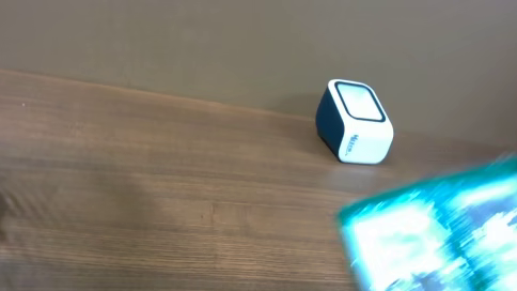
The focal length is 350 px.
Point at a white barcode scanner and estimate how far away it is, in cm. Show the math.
Location: (354, 123)
Opposite edges: (316, 121), (389, 121)
Apparent span = 389 - 316 = 73 px
Real span: about 11.1 cm
Distance from the camera = focal length * real span / apparent span = 350 * 11.1 / 73 = 53.2 cm
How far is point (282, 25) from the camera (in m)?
0.548
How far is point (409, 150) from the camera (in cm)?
62.6
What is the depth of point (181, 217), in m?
0.360
